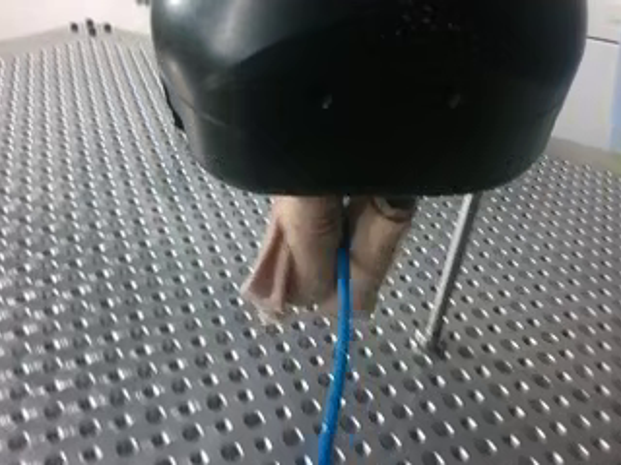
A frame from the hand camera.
pixel column 224, row 382 range from camera (millimeters):
289
closer to viewer pixel column 262, row 351 vs pixel column 134, row 405:
pixel column 134, row 405
line length pixel column 134, row 405 to pixel column 583, row 241 (millimeters):
349
